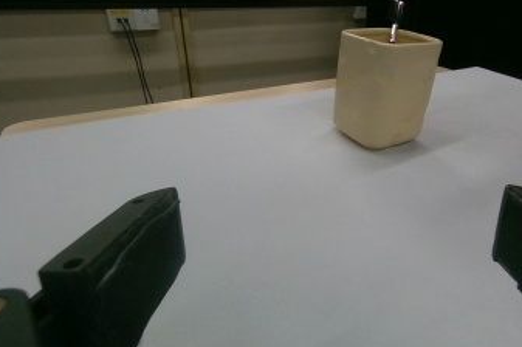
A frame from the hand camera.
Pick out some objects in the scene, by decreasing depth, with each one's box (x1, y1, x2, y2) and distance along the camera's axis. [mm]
- white power outlet: [107, 9, 160, 31]; 1246 mm
- beige ceramic cup: [335, 28, 441, 149]; 315 mm

